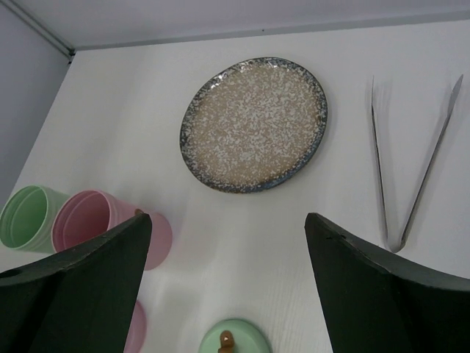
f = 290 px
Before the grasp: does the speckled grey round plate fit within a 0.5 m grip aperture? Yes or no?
yes

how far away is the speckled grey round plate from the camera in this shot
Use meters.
approx. 0.524 m

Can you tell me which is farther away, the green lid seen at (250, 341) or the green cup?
the green cup

